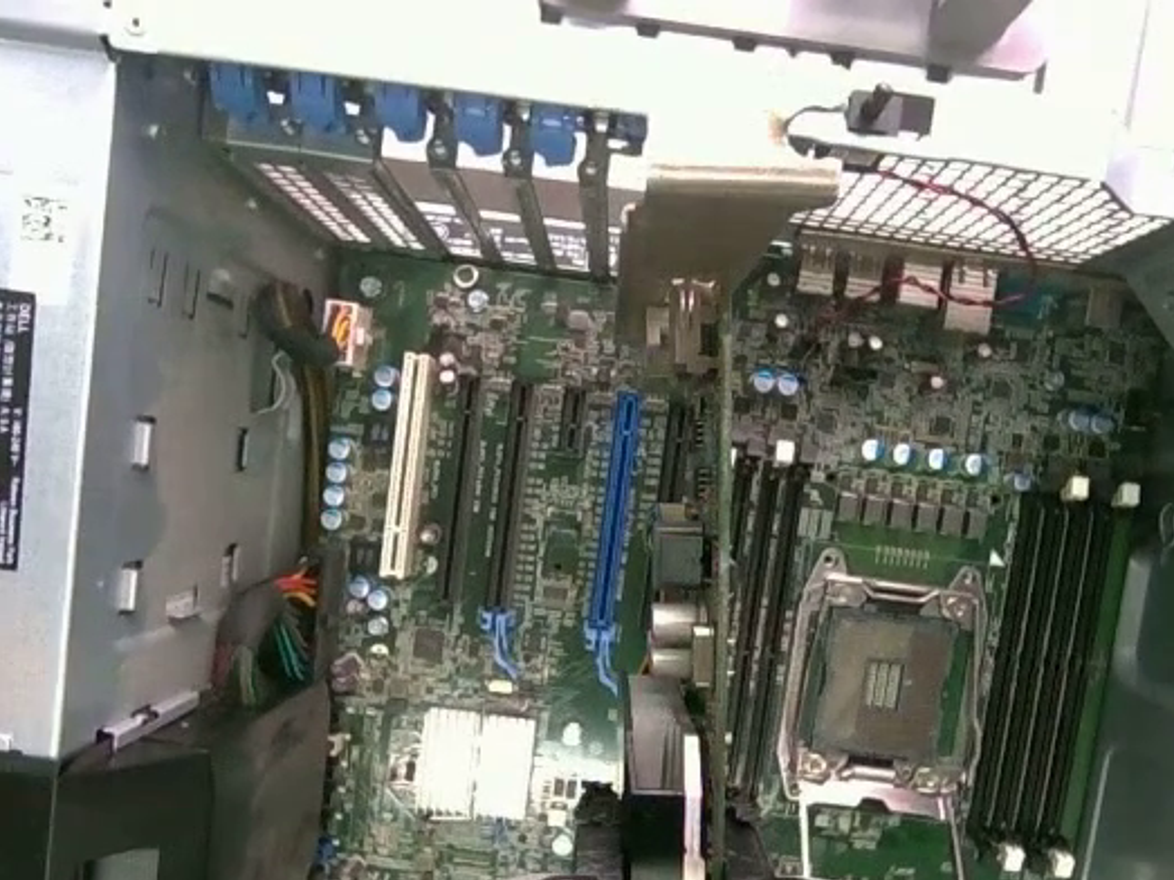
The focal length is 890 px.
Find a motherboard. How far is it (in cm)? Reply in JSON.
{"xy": [925, 450], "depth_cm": 34.8}
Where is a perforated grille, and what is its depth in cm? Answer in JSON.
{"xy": [1069, 218], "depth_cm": 26.0}
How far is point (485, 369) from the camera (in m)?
0.346
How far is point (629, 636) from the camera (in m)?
0.352
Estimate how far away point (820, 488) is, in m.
0.350
